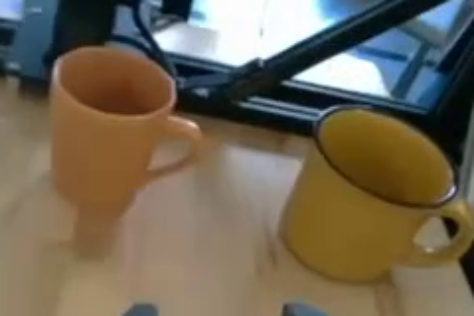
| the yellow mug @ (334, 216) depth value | 46.9 centimeters |
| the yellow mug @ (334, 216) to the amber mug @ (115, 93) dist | 18.9 centimeters |
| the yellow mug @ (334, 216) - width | 14.4 centimeters |
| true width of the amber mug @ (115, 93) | 10.7 centimeters |
